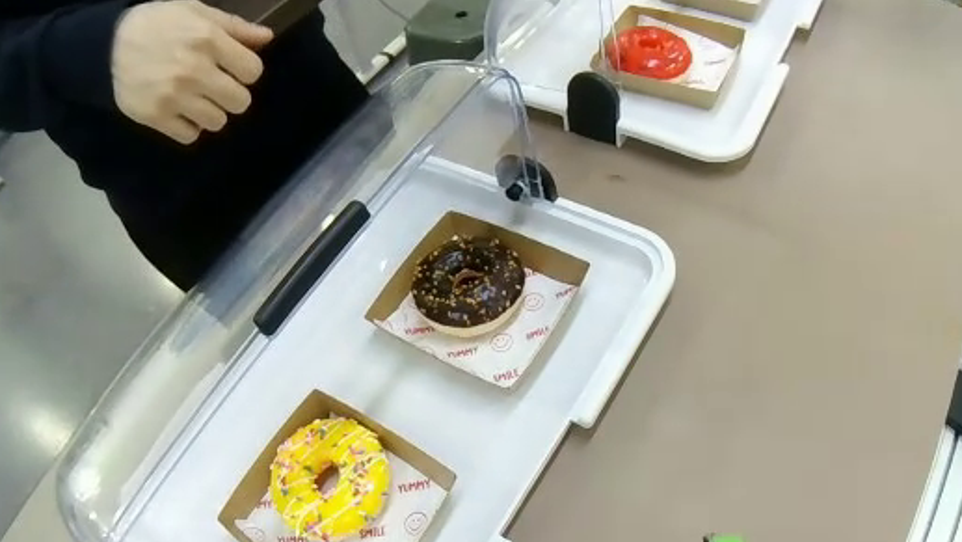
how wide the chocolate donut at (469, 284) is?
~9.0 centimeters
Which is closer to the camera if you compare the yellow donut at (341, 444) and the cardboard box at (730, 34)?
the yellow donut
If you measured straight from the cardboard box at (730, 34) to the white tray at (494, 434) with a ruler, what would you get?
~53.4 centimeters
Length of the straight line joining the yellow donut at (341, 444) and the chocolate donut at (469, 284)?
~16.5 centimeters
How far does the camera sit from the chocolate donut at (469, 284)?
~54.3 centimeters
